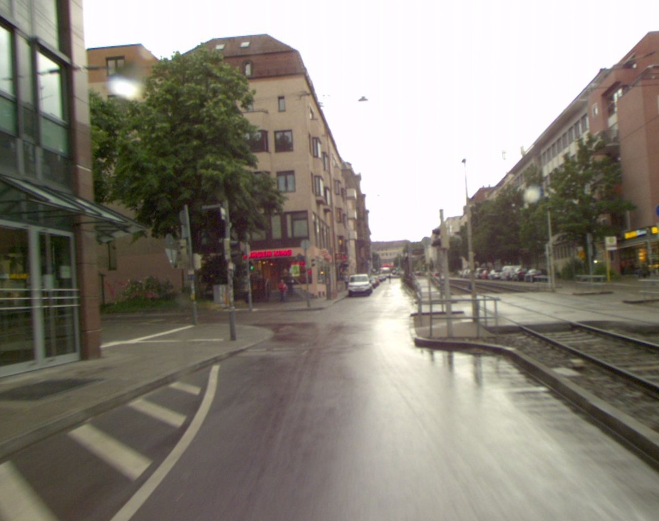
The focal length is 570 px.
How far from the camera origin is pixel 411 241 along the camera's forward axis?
5642 cm

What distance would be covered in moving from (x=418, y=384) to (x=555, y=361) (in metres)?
3.92

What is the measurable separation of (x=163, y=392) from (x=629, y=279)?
4824 centimetres

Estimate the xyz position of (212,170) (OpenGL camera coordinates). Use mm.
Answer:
(-5955, 4680, -30434)

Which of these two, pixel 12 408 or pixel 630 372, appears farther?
pixel 630 372

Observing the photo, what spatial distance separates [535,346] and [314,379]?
657 cm

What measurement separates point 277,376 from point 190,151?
25.2 metres

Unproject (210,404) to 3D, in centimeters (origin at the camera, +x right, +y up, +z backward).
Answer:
(-165, -205, -816)

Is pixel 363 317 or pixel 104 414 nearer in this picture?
pixel 104 414

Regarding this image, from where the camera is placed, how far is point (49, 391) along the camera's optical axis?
881 cm

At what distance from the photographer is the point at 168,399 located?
28.6 ft

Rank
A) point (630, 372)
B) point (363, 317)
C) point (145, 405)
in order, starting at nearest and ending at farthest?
point (145, 405) → point (630, 372) → point (363, 317)

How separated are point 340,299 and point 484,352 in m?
27.4

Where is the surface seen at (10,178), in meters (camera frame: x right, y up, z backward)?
(-5.19, 1.34, -9.85)

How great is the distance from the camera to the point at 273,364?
39.1 feet

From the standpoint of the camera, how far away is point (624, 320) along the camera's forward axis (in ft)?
56.8

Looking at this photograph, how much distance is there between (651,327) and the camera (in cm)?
1536

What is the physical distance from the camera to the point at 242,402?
8203mm

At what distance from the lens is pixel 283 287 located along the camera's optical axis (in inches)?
1617

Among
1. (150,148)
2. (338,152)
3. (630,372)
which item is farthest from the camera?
(338,152)

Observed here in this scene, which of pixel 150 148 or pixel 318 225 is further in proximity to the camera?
pixel 318 225

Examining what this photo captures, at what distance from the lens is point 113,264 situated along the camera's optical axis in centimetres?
4401

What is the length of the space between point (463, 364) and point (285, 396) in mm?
4673
